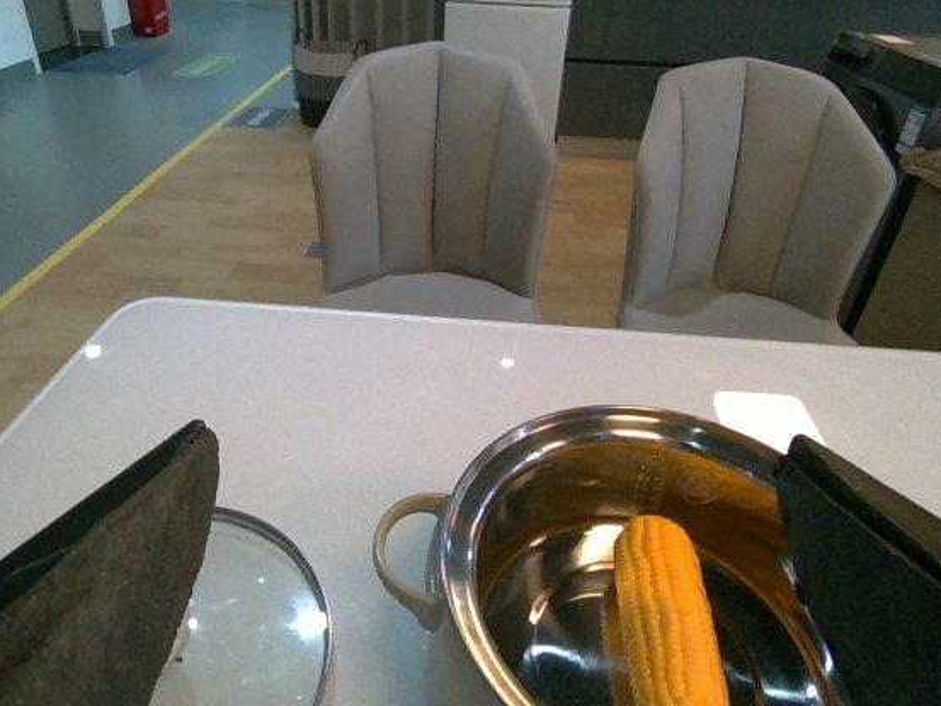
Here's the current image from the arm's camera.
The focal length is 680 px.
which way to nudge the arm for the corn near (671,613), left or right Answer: right
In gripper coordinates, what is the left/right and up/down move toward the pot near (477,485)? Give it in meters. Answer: 0.017 m to the right; 0.214 m down
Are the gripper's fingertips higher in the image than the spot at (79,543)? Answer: yes
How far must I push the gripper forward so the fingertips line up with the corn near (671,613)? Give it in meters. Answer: approx. 0.137 m
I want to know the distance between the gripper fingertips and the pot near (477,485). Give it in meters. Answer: approx. 0.299 m
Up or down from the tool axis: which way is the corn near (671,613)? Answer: down
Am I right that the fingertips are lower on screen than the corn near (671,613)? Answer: no
